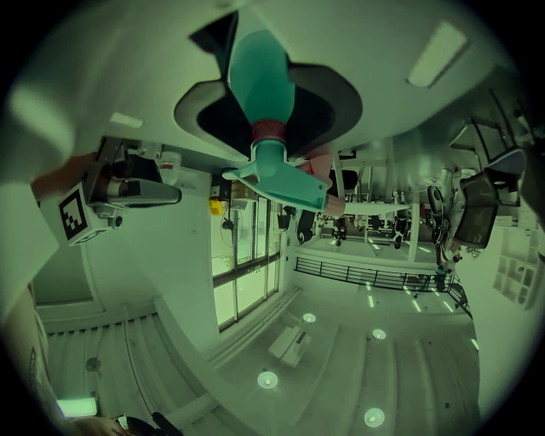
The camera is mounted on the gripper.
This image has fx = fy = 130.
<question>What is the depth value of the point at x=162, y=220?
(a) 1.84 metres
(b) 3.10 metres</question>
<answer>(a) 1.84 metres</answer>
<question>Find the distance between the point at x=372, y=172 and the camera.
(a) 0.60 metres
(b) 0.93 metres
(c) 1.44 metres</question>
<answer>(c) 1.44 metres</answer>
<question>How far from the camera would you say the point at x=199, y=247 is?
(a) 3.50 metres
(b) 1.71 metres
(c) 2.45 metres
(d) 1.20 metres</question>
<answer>(c) 2.45 metres</answer>
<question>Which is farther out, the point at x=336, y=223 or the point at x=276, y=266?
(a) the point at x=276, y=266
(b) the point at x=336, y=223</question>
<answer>(a) the point at x=276, y=266</answer>
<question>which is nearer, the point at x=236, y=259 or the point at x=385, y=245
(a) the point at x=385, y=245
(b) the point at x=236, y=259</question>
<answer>(b) the point at x=236, y=259</answer>
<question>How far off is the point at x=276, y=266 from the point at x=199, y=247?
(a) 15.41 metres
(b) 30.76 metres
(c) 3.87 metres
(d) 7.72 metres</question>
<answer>(c) 3.87 metres</answer>
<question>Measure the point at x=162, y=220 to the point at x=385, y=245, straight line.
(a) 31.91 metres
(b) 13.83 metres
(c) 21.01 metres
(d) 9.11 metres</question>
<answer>(d) 9.11 metres</answer>
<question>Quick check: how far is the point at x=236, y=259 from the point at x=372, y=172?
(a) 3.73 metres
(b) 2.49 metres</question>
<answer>(a) 3.73 metres</answer>
